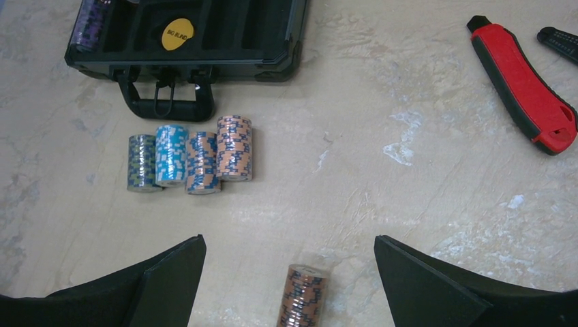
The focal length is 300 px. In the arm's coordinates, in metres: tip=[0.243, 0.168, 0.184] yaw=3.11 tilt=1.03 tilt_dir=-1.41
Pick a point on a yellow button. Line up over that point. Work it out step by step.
Yellow button: pixel (179, 30)
Going straight down, the gripper lands at: (341, 243)
Error right in the image: about -0.190 m
Error up in the image: about 0.268 m
Image right, in the arm's axes = (cos(yaw), sin(yaw)) = (cos(3.11), sin(3.11)) = (-1.000, 0.032)
Image up, in the arm's axes = (-sin(yaw), cos(yaw)) = (-0.032, -1.000)
Move = error right * image right + error up * image up = -0.190 * (-1.000, 0.032) + 0.268 * (-0.032, -1.000) = (0.181, -0.274) m
Goal = tip + move = (0.243, 0.168) + (0.181, -0.274) = (0.424, -0.106) m
Length of the move = sqrt(0.181^2 + (-0.274)^2) = 0.328 m
Lined up before moving (within 0.02 m)? 0.328 >= 0.02, so no
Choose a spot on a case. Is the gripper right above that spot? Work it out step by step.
Case: pixel (243, 45)
Going straight down, the gripper lands at: (341, 243)
Error right in the image: about -0.091 m
Error up in the image: about 0.214 m
Image right, in the arm's axes = (cos(yaw), sin(yaw)) = (cos(3.11), sin(3.11)) = (-1.000, 0.032)
Image up, in the arm's axes = (-sin(yaw), cos(yaw)) = (-0.032, -1.000)
Move = error right * image right + error up * image up = -0.091 * (-1.000, 0.032) + 0.214 * (-0.032, -1.000) = (0.084, -0.217) m
Goal = tip + move = (0.243, 0.168) + (0.084, -0.217) = (0.327, -0.049) m
Length of the move = sqrt(0.084^2 + (-0.217)^2) = 0.233 m
Lined up (within 0.02 m)? 0.233 >= 0.02, so no
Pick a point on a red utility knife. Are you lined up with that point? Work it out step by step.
Red utility knife: pixel (542, 115)
Going straight down, the gripper lands at: (341, 243)
Error right in the image: about 0.188 m
Error up in the image: about 0.107 m
Image right, in the arm's axes = (cos(yaw), sin(yaw)) = (cos(3.11), sin(3.11)) = (-1.000, 0.032)
Image up, in the arm's axes = (-sin(yaw), cos(yaw)) = (-0.032, -1.000)
Move = error right * image right + error up * image up = 0.188 * (-1.000, 0.032) + 0.107 * (-0.032, -1.000) = (-0.191, -0.101) m
Goal = tip + move = (0.243, 0.168) + (-0.191, -0.101) = (0.052, 0.067) m
Length of the move = sqrt((-0.191)^2 + (-0.101)^2) = 0.216 m
Lined up (within 0.02 m)? 0.216 >= 0.02, so no
